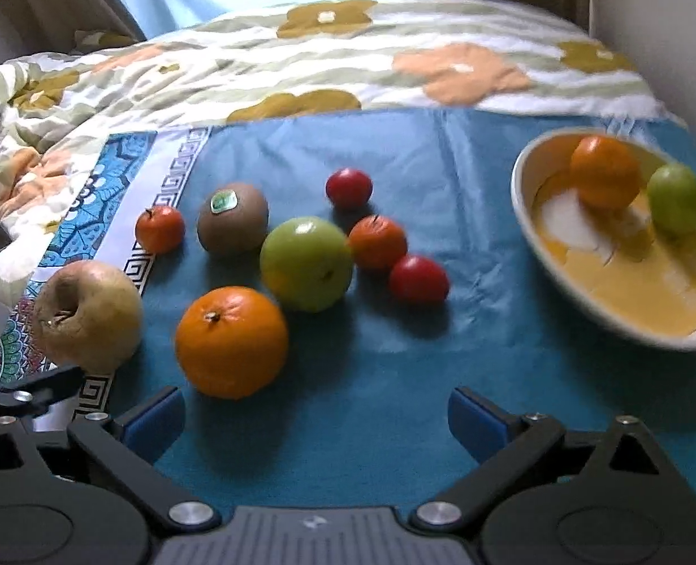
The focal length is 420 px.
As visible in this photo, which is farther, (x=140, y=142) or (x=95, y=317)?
(x=140, y=142)

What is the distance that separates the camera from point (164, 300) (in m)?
0.272

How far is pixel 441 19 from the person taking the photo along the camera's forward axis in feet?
3.083

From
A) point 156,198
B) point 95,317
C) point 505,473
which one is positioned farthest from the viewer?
point 156,198

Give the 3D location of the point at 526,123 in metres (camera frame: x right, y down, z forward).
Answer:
(0.174, -0.152, 0.359)

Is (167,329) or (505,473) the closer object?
(505,473)

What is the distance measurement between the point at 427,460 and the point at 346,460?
41 mm

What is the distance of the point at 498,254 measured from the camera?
267 millimetres

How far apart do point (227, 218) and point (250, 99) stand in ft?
2.115

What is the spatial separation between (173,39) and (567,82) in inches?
41.96

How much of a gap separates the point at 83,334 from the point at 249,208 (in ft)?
0.437

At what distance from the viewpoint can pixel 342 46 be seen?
891mm

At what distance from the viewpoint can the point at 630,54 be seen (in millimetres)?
940

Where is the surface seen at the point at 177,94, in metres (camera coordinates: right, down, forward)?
(-0.388, -0.442, 0.854)

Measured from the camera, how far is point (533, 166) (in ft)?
0.929

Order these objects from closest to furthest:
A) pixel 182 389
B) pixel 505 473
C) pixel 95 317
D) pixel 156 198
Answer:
pixel 505 473 → pixel 95 317 → pixel 182 389 → pixel 156 198

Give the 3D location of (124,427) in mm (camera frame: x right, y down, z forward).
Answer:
(-53, 35, 87)

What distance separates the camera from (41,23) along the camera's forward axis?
1.118m

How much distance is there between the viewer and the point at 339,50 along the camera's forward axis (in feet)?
2.882

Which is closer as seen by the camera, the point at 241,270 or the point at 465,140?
the point at 241,270

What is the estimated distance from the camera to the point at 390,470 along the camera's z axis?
0.196m

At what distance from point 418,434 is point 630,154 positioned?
250mm

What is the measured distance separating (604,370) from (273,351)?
0.190m
